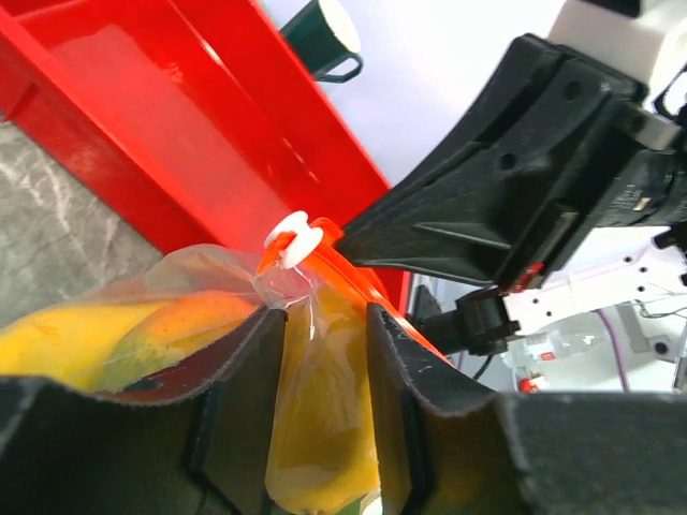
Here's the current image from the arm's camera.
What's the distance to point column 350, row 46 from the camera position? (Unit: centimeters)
53.9 centimeters

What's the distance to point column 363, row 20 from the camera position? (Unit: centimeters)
66.4 centimeters

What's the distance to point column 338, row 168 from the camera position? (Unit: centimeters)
55.1 centimeters

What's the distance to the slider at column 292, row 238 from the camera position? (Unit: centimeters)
15.8 centimeters

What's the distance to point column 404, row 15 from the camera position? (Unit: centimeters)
64.6 centimeters

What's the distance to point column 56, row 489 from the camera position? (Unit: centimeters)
3.7 centimeters

